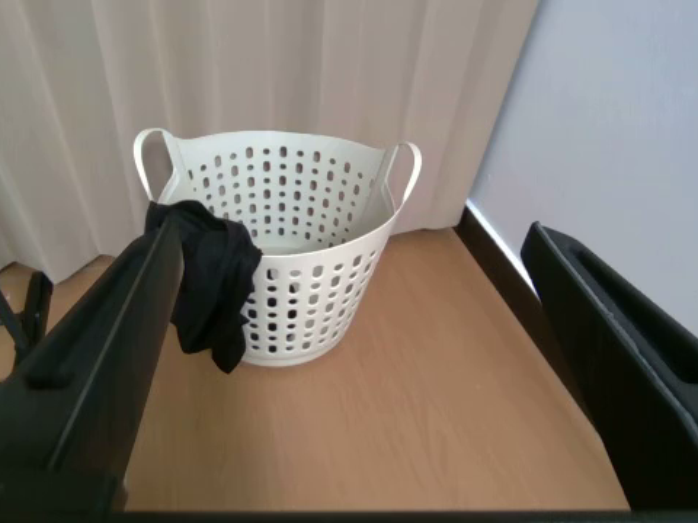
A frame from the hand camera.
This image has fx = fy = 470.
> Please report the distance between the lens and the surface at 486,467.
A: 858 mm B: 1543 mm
A: 858 mm
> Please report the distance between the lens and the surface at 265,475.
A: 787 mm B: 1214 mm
A: 787 mm
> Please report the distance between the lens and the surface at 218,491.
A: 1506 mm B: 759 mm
B: 759 mm
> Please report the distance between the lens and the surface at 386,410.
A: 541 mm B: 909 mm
B: 909 mm
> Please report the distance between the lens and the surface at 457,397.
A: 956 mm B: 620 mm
A: 956 mm
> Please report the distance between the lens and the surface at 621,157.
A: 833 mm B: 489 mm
A: 833 mm
